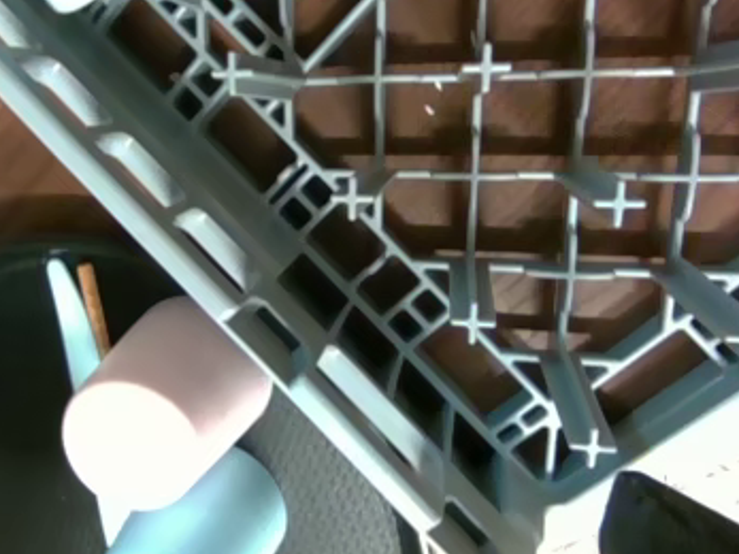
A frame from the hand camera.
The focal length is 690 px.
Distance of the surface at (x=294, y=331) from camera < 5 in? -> no
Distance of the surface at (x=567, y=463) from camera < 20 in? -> yes
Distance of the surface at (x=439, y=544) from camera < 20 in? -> yes
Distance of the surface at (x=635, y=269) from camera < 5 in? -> no
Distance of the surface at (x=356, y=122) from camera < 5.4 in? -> no
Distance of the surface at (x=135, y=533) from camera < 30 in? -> yes
